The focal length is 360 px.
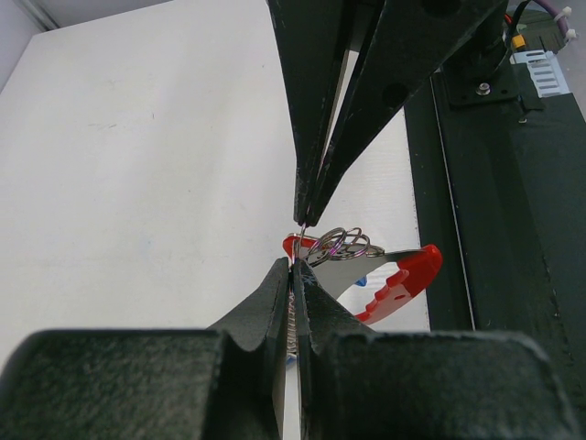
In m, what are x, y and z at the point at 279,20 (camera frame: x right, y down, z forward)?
(-0.004, -0.056, 0.098)

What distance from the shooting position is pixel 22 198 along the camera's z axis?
504mm

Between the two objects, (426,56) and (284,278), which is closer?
(426,56)

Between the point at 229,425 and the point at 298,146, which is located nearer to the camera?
the point at 229,425

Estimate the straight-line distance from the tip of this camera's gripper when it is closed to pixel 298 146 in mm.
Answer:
49

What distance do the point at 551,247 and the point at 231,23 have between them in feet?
1.773

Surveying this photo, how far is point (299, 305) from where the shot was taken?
3.81 inches

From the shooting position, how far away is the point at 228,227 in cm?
39.7

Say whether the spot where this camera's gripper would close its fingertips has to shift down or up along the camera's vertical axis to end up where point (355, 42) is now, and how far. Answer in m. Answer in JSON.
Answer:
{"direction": "up", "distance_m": 0.069}

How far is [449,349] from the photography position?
0.033 metres

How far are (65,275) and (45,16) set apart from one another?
626mm

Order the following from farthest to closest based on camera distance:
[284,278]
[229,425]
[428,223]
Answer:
[428,223], [284,278], [229,425]

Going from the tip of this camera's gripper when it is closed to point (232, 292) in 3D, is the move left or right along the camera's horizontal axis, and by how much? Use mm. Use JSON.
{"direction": "left", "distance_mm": 61}

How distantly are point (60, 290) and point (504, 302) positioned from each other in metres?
0.464

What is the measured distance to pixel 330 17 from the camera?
3.66 inches

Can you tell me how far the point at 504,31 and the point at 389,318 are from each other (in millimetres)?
363

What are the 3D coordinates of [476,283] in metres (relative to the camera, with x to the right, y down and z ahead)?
(0.157, 0.050, 0.308)

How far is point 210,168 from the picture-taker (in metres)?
0.443

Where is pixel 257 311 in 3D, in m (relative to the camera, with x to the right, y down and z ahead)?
(-0.009, 0.022, 0.091)

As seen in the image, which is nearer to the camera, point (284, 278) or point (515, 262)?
point (284, 278)

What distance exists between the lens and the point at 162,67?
56.4 centimetres

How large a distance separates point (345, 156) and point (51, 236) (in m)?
0.466

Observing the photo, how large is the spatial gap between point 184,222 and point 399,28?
364 millimetres

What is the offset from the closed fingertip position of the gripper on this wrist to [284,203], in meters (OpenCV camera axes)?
(-0.010, -0.042, 0.244)

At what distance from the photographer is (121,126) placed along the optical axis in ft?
1.721

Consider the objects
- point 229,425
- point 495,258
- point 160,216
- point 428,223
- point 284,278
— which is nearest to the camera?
point 229,425

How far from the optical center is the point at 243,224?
394 millimetres
